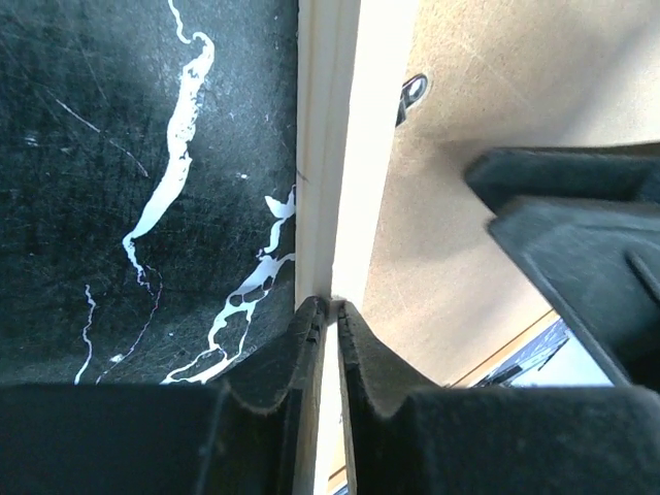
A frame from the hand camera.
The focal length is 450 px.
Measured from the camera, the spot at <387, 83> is 96 mm away.
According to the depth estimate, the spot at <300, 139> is 115 mm from the camera.
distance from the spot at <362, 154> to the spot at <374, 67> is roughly 21 mm
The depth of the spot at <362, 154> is 107 mm.
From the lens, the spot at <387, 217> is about 148 mm away.
